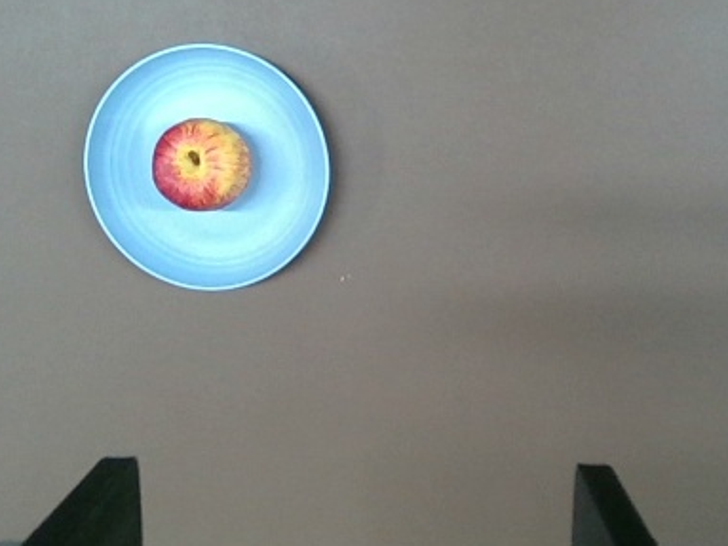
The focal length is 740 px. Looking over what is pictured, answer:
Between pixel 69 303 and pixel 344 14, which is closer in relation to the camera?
pixel 344 14

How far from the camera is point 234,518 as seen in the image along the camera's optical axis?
69.5 cm

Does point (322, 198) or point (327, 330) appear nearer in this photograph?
point (322, 198)

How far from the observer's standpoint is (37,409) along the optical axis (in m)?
0.68

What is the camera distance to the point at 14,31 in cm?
60.8

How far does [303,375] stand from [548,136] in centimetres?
29.6

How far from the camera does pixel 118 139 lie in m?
0.61

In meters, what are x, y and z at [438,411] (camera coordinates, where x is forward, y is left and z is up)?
(0.659, -0.067, -0.122)

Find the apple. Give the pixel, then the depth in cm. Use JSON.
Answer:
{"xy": [202, 166], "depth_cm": 56.0}

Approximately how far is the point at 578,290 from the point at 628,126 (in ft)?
0.47

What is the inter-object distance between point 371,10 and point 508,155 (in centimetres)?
16.3

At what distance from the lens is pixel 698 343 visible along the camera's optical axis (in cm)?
62.9

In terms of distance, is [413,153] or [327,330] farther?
[327,330]

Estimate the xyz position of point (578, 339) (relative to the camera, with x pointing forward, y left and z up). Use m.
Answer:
(0.635, -0.187, -0.057)

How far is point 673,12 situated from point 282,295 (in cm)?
40.2

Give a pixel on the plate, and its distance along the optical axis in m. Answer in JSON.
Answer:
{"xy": [274, 174], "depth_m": 0.613}

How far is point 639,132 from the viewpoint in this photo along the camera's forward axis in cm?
59.3

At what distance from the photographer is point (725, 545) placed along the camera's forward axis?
26.32 inches

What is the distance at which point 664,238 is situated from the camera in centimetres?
61.1
